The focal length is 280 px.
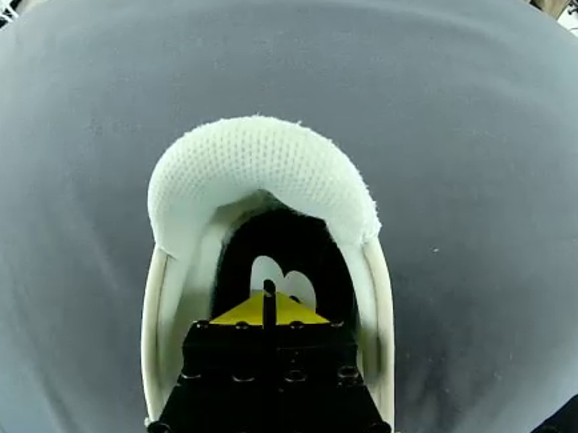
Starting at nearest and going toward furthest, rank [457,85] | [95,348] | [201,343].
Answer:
1. [201,343]
2. [95,348]
3. [457,85]

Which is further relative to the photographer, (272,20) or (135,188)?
(272,20)

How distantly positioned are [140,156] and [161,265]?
0.111 meters

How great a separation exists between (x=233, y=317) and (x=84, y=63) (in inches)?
10.25

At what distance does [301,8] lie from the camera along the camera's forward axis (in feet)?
0.620

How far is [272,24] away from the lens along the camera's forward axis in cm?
18.5

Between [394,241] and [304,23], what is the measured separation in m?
0.177

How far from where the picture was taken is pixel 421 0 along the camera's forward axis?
196 millimetres

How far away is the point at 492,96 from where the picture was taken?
178mm

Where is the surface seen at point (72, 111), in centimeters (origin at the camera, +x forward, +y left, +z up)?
(17.2, 18.2, 8.4)

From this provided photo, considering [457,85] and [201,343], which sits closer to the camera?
[201,343]

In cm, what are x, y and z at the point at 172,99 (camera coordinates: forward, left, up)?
(17.3, 8.1, 8.1)

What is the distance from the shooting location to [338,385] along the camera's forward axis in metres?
0.068

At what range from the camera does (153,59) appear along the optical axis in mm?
180

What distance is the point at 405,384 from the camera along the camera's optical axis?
0.471 feet

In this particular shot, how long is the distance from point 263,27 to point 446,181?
0.179 meters

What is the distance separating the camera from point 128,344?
14.5cm
